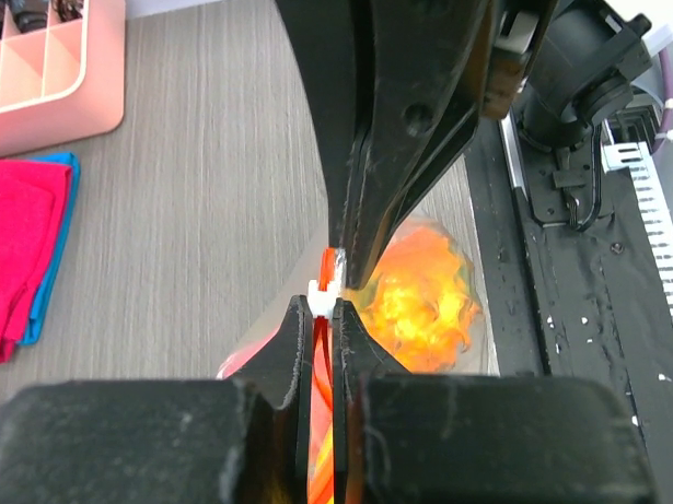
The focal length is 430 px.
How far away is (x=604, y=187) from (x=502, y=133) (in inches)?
4.27

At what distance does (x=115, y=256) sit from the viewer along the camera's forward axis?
47.1 cm

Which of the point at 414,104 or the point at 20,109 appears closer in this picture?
the point at 414,104

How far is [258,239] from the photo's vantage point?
44.8 centimetres

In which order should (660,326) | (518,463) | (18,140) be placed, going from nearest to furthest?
(518,463)
(660,326)
(18,140)

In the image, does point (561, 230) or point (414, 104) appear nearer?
point (414, 104)

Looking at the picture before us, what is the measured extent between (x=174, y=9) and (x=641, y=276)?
0.62 meters

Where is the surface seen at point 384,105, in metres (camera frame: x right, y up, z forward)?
(0.012, 0.038, 0.111)

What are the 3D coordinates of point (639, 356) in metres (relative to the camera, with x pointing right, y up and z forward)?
(0.254, -0.088, 0.357)

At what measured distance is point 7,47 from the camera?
19.84 inches

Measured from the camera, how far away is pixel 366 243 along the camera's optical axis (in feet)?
0.49

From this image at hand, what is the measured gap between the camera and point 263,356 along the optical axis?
93 millimetres

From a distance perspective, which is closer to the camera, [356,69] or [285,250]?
[356,69]

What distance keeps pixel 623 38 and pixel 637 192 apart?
0.17 metres

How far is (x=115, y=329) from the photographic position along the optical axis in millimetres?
446

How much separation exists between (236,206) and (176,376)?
18.5 cm

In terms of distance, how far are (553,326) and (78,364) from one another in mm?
468

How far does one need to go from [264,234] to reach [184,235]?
0.298ft

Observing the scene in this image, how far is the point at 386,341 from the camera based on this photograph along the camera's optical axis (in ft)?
0.72

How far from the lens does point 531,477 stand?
3.0cm

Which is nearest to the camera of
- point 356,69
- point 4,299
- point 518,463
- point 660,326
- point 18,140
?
point 518,463

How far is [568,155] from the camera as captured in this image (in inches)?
15.92

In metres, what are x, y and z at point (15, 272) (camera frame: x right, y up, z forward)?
(-0.344, -0.022, 0.454)
